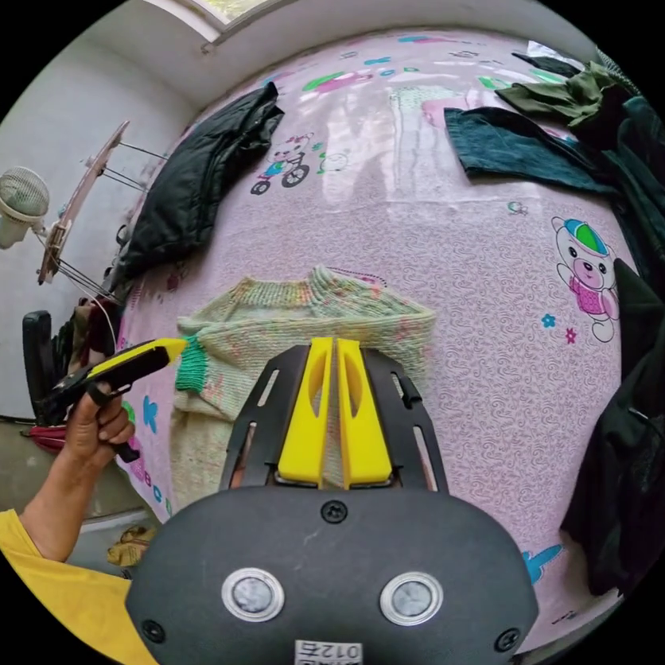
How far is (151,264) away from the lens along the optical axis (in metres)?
0.42

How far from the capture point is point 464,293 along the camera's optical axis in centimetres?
20.2

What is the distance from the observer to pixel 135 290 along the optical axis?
57.7cm

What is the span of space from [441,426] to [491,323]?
10.9 centimetres

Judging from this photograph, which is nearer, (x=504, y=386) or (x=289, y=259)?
(x=504, y=386)

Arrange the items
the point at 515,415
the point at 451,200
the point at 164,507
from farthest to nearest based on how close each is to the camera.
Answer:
the point at 164,507 > the point at 451,200 > the point at 515,415

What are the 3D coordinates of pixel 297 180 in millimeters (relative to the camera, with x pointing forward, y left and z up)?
(337, 59, 265)

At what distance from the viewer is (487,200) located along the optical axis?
20.5cm

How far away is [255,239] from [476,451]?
1.350 feet

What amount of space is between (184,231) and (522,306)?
1.693ft

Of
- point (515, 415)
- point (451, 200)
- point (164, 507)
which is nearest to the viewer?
point (515, 415)

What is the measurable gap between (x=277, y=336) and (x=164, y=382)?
337mm

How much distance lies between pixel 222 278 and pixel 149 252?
0.797 feet

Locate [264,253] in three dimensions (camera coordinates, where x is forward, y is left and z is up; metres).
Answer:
(0.325, 0.104, 0.123)

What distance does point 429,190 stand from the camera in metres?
0.24

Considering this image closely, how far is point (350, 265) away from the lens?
259 mm

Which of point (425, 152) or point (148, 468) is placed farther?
point (148, 468)

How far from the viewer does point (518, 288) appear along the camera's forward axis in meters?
0.18

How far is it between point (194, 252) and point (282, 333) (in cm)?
35.8

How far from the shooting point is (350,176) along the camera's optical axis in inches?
11.45

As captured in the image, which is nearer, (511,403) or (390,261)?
(511,403)

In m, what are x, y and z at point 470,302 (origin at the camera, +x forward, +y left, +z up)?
(0.198, -0.136, 0.030)

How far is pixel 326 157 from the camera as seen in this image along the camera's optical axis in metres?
0.32
